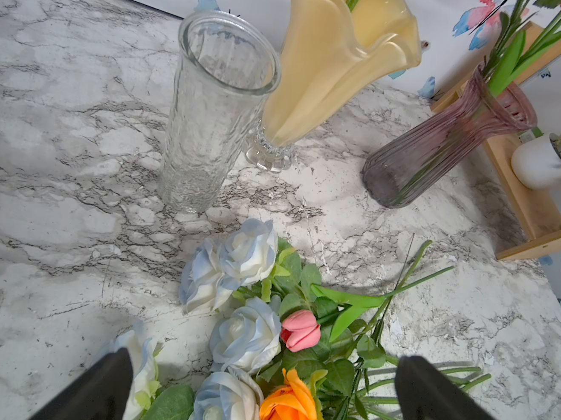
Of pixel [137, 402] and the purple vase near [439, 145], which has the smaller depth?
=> Pixel [137, 402]
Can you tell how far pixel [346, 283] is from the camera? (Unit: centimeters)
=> Roughly 41.1 cm
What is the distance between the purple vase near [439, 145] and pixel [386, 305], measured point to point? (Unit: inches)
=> Roughly 8.4 in
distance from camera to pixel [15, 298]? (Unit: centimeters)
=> Roughly 24.4 cm
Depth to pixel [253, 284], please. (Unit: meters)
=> Roughly 0.306 m
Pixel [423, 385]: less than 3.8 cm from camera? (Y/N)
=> N
